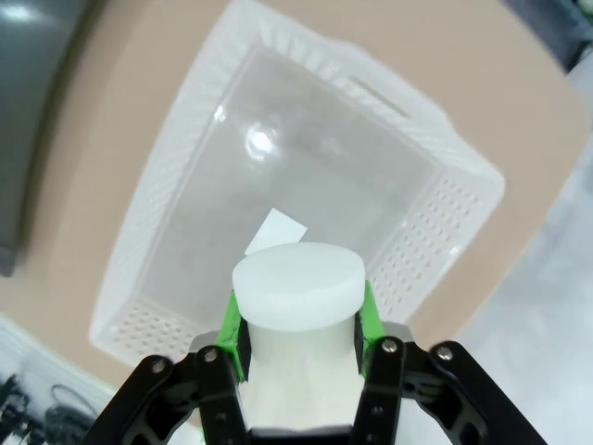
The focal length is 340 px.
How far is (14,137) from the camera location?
0.785 feet

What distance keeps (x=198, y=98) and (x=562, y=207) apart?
46.35 inches

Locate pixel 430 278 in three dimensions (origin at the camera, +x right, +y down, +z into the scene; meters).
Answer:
(0.096, 0.034, 0.229)

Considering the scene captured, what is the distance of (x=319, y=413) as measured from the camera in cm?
11.6

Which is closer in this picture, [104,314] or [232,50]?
[232,50]

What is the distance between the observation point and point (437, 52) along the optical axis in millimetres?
234

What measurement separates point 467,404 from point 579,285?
1.032 metres

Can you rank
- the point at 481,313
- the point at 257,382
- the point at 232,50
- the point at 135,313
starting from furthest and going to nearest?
the point at 481,313
the point at 135,313
the point at 232,50
the point at 257,382

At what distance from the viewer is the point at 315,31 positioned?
22.8cm

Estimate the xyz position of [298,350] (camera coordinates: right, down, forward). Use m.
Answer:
(0.001, 0.043, 0.115)

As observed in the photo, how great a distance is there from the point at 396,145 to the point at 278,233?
0.408ft

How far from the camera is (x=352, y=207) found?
28.2cm

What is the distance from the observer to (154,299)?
31.2 centimetres

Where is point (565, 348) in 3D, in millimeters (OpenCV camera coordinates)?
(771, 336, 698)

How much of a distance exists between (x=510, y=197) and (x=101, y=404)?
834 mm

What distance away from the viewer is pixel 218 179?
0.270 metres

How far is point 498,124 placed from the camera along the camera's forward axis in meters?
0.257

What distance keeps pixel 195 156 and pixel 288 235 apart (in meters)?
0.103

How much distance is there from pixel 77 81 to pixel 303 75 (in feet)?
0.654

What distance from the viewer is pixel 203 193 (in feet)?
0.898

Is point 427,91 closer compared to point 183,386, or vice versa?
point 183,386

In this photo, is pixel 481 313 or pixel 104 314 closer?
pixel 104 314

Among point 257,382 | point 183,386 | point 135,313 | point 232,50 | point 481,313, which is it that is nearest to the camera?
point 183,386
